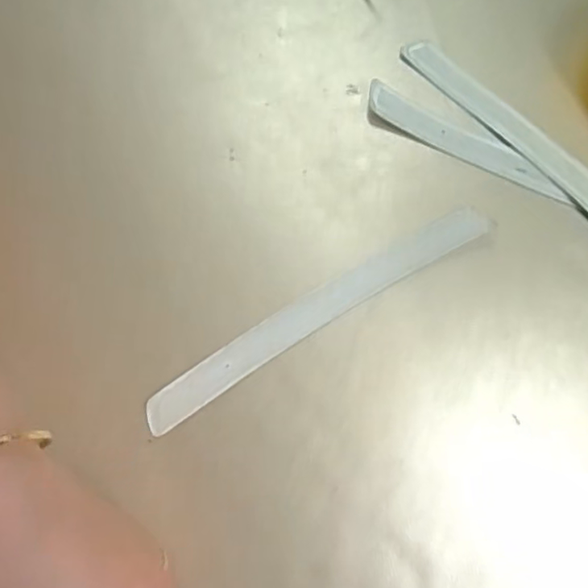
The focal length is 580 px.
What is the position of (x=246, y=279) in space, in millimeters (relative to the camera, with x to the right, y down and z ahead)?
(-24, -7, 295)

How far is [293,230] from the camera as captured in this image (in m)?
0.302

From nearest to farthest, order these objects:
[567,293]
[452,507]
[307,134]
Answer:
[452,507] → [567,293] → [307,134]

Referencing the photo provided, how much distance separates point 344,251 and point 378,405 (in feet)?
0.261

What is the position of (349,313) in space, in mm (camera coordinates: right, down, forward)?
(28, 10, 285)

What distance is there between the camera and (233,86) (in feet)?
1.070

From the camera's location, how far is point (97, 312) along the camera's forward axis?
0.282 metres

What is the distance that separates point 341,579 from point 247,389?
96 millimetres

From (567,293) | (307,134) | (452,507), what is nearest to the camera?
(452,507)

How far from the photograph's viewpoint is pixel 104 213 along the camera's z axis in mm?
299

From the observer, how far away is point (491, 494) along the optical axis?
0.261 m

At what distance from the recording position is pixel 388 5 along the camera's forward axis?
340 millimetres

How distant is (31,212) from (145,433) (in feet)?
0.405

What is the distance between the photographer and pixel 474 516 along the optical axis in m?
0.258

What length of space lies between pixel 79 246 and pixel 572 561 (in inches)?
10.82

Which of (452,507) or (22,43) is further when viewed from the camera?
(22,43)

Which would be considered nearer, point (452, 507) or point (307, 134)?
point (452, 507)

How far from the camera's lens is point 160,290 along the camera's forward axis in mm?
290

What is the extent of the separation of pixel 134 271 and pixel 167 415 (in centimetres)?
7.4

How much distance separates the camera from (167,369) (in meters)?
0.281

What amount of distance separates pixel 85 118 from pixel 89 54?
42mm

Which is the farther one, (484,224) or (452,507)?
(484,224)

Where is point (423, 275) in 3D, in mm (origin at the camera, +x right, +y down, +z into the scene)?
(65, -9, 288)
